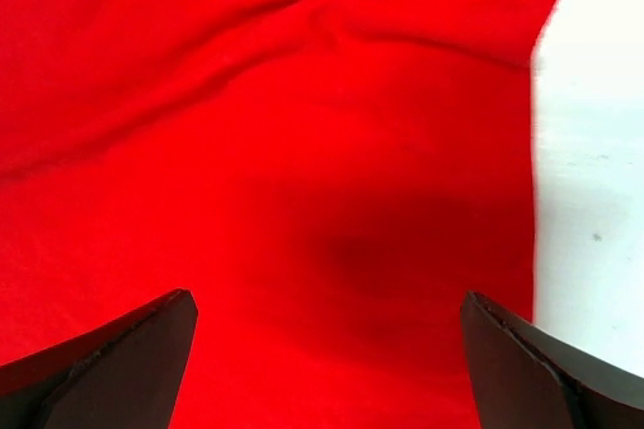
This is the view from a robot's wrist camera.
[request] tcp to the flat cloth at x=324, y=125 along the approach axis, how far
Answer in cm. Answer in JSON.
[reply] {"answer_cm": 9}
